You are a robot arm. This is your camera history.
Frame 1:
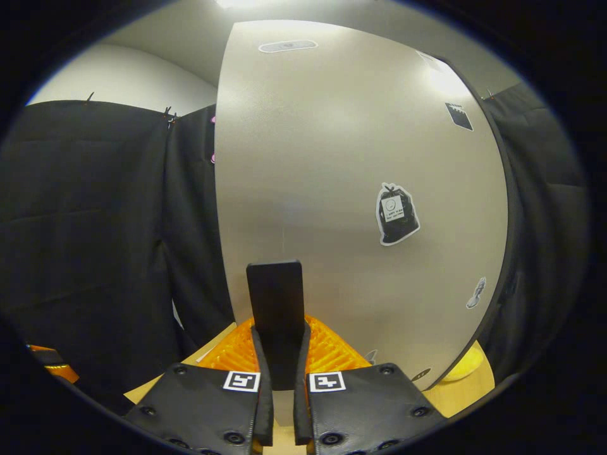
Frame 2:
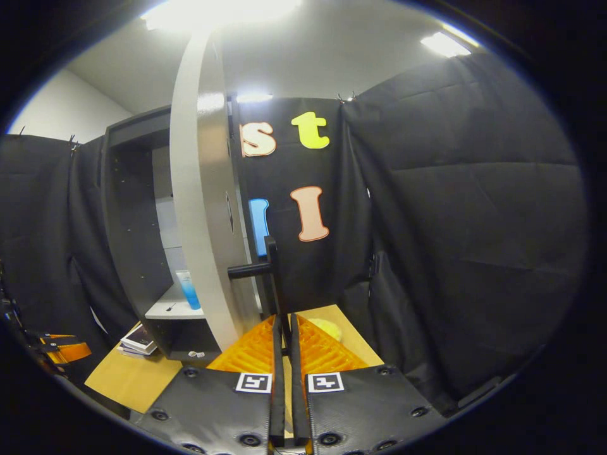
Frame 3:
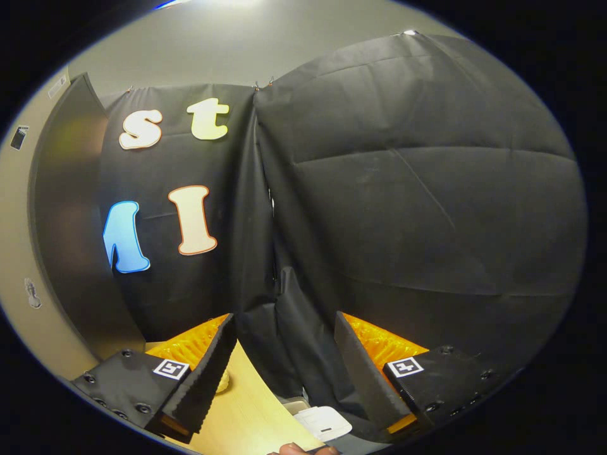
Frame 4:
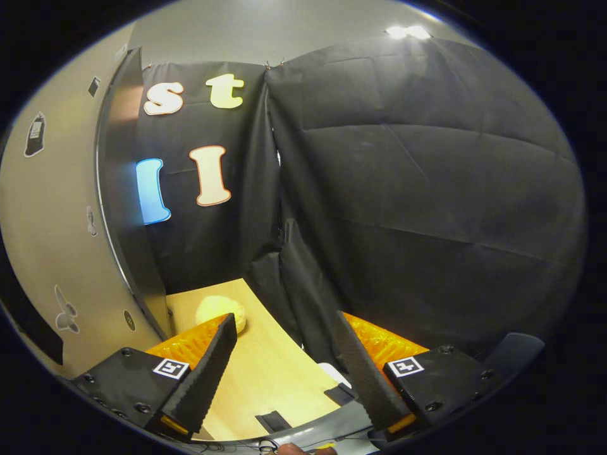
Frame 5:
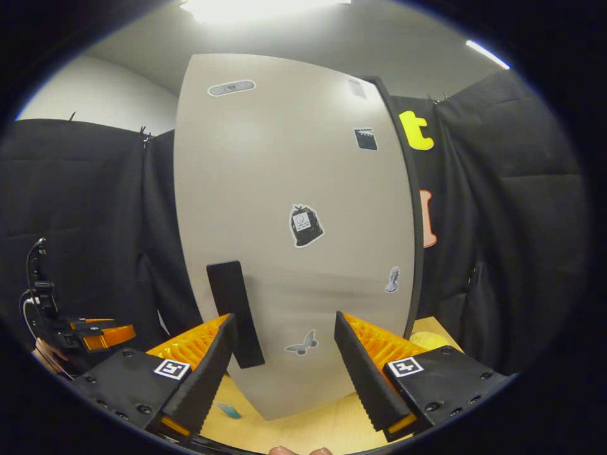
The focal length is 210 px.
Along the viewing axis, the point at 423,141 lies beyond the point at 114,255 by 22.0 cm.
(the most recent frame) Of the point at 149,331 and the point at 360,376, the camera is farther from the point at 149,331.
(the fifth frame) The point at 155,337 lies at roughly 61.6 cm from the camera.
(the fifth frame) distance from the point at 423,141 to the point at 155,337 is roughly 167.5 cm
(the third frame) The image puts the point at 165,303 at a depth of 59.1 cm.
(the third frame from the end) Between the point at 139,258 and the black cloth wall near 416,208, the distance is 82.5 cm.
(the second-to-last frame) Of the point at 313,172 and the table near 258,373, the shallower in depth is the table near 258,373.
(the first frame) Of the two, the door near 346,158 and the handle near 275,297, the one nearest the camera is the handle.
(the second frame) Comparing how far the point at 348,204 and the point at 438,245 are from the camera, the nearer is the point at 438,245.
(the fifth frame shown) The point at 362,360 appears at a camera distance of 8.2 cm.
